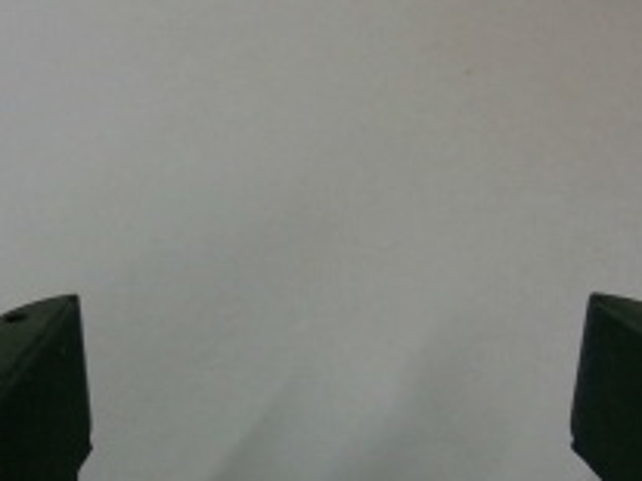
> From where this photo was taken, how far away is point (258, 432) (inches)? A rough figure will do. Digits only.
6
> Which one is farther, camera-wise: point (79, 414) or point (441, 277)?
point (441, 277)
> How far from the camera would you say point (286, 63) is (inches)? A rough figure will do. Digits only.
8
